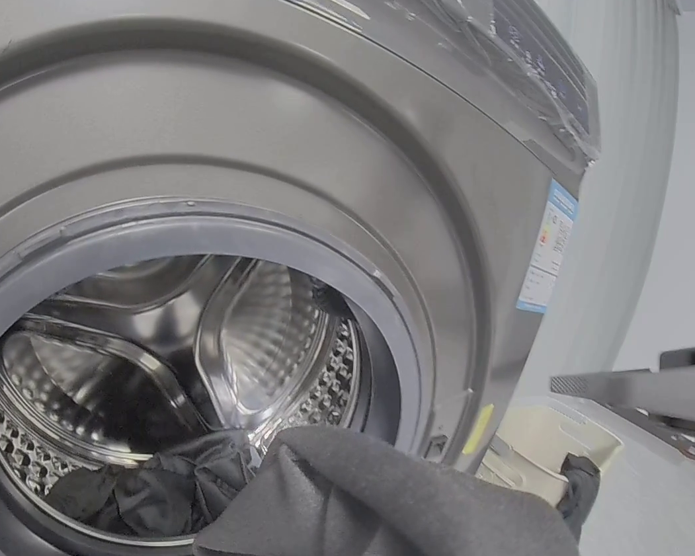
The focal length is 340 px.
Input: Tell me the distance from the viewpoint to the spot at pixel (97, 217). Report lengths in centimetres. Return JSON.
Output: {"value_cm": 11.4}
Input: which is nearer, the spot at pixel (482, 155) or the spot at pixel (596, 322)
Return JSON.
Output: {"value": "spot at pixel (482, 155)"}
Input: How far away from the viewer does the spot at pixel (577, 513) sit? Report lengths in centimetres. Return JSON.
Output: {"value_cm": 43.0}
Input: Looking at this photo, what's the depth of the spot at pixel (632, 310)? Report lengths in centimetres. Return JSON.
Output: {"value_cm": 181.8}
